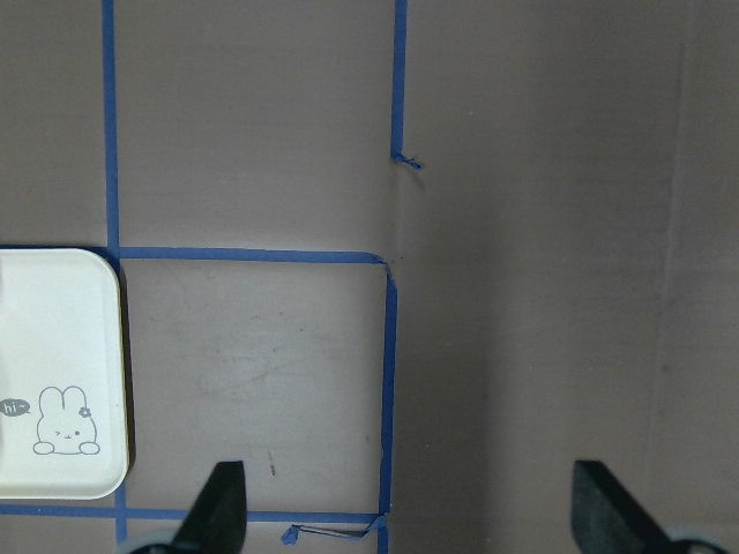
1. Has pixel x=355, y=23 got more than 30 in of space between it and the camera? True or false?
False
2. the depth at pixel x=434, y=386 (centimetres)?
It's about 47.7 cm away.
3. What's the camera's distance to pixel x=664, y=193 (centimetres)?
Looks like 45.8 cm.
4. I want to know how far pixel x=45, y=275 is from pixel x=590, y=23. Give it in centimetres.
Approximately 50.7 cm.
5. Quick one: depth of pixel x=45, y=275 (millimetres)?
462 mm from the camera.
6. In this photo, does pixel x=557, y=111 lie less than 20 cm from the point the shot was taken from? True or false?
False
